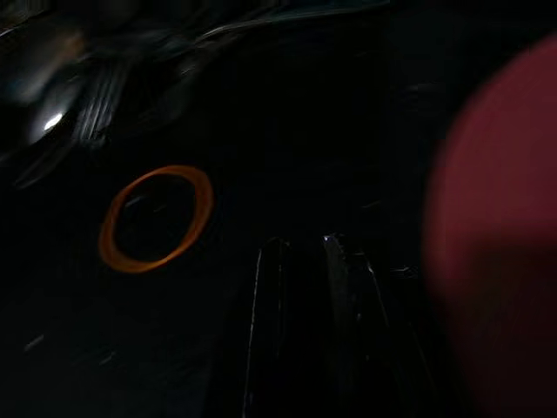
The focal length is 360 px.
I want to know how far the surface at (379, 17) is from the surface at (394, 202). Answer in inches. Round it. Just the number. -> 6
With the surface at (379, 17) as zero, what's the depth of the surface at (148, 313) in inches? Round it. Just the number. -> -3
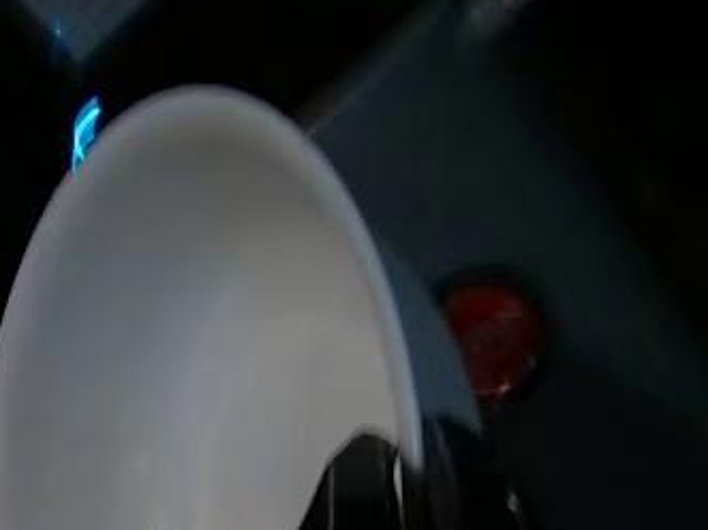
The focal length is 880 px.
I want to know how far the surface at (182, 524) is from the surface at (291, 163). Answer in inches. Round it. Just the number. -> 4
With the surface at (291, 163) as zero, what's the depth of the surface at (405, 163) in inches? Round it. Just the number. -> 5
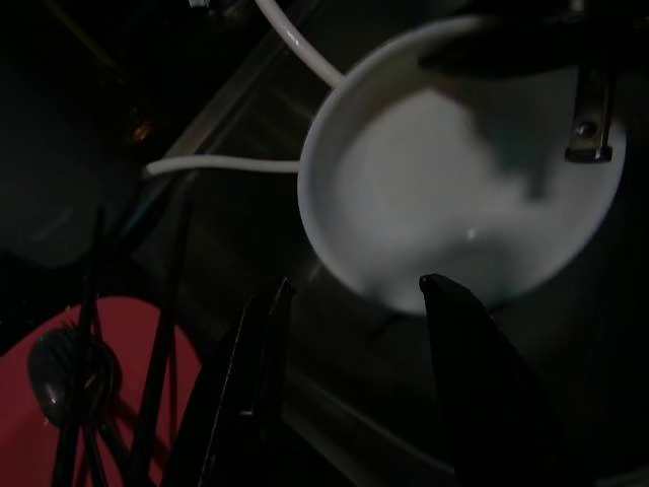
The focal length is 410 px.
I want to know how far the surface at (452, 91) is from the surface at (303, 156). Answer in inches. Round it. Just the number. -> 3
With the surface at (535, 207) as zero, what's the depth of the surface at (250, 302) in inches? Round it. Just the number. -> -4
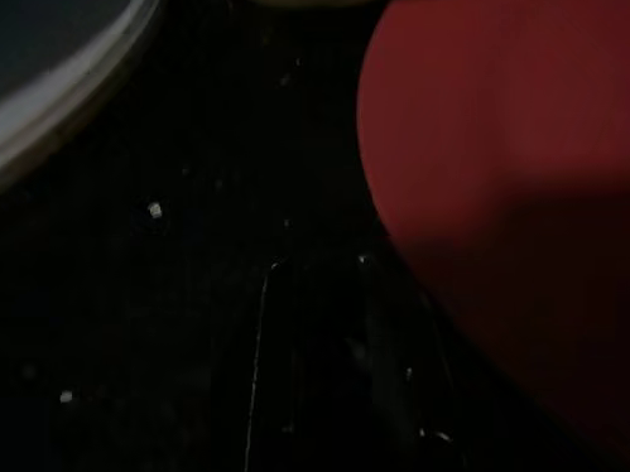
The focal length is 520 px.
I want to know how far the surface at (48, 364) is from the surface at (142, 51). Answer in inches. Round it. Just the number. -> 5
